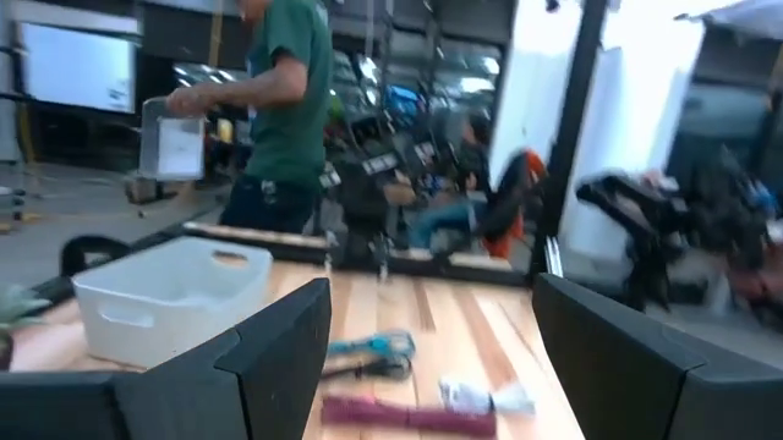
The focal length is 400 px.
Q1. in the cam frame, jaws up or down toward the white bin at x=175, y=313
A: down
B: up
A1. A

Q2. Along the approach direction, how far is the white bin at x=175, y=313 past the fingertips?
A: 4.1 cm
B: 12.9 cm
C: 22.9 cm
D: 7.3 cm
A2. C

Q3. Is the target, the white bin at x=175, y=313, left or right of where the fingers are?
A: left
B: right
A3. A

